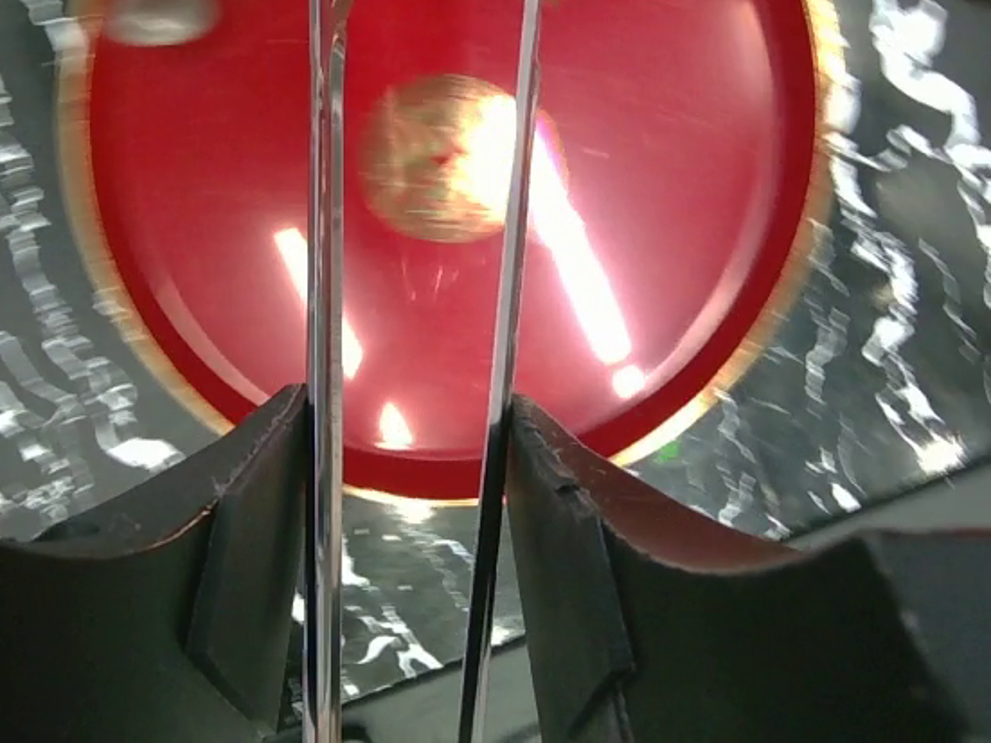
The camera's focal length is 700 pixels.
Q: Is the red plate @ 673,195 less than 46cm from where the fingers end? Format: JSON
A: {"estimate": true}
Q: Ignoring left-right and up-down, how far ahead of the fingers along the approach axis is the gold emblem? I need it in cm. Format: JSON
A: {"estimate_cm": 16.9}
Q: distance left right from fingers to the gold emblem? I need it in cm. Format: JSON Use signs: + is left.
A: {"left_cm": -1.1}
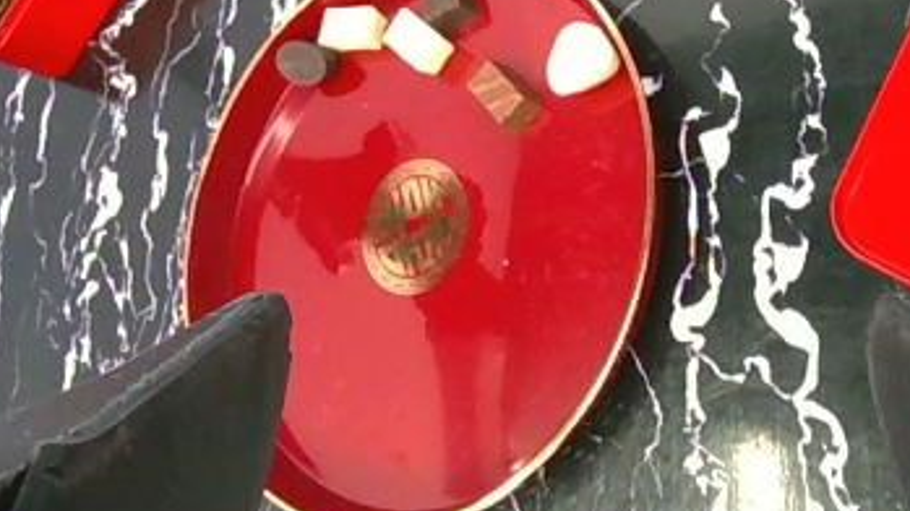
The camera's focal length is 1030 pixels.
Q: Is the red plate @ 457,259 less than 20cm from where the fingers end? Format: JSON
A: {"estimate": false}
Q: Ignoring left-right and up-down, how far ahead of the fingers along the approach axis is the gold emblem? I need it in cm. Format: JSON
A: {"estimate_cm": 24.8}
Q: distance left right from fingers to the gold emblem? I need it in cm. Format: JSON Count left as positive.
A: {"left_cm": 8.5}
